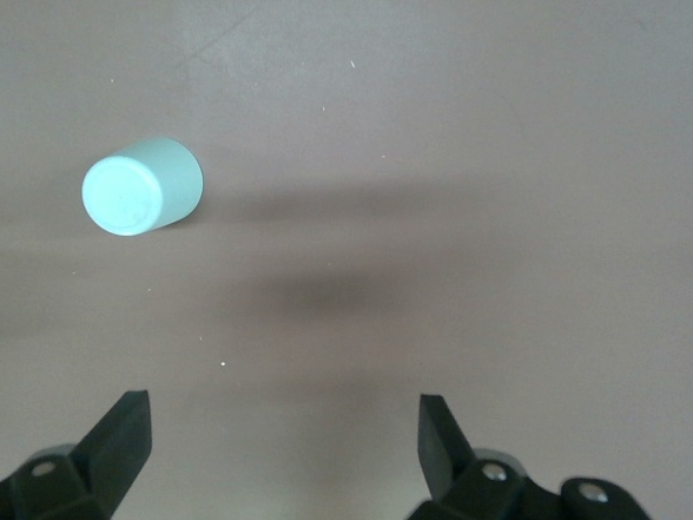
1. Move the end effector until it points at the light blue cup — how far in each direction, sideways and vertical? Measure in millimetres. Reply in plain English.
Shift it 109 mm to the left and 76 mm up.
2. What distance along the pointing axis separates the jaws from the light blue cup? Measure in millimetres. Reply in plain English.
Approx. 160 mm.
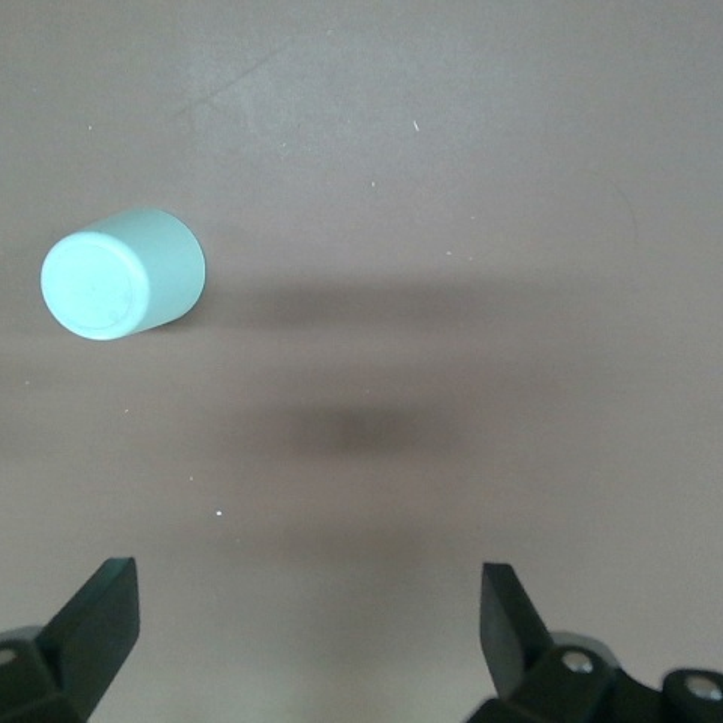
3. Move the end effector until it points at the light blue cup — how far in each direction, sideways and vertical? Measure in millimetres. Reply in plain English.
Shift it 102 mm to the left and 89 mm up.
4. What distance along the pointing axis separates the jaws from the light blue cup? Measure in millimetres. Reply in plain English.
Approx. 143 mm.
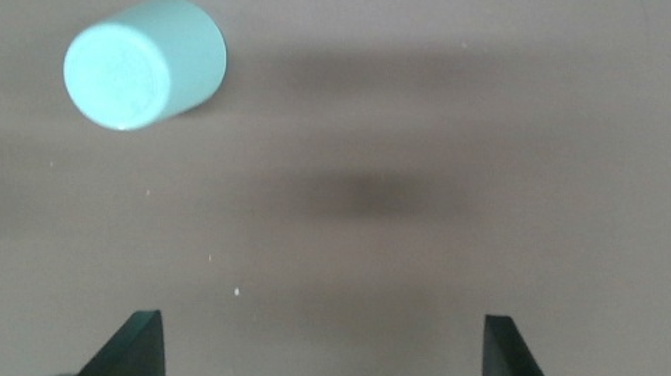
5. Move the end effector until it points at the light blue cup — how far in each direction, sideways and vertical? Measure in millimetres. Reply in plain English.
Shift it 99 mm to the left and 80 mm up.
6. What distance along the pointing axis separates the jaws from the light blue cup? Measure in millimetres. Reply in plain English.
Approx. 124 mm.
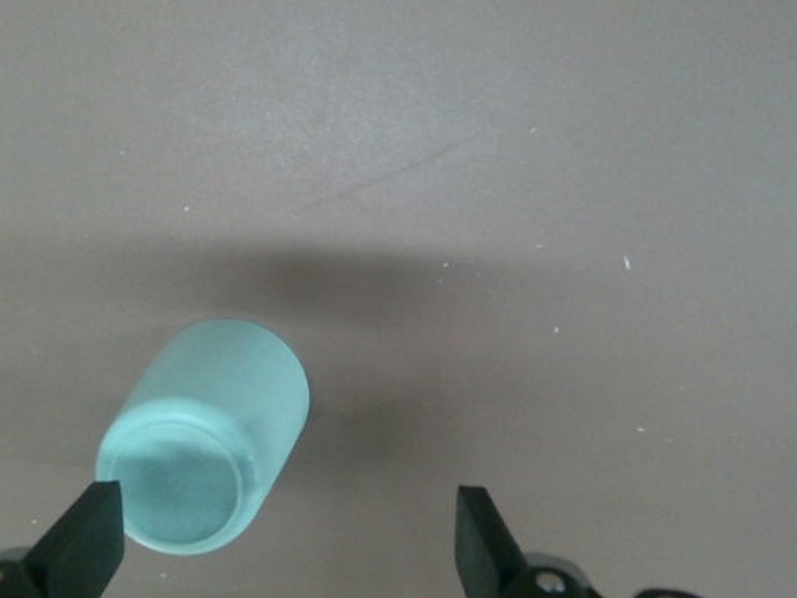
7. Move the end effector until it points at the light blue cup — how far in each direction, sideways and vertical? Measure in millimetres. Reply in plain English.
Shift it 32 mm to the left and 8 mm up.
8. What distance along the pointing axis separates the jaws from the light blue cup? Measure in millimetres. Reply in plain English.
Approx. 19 mm.
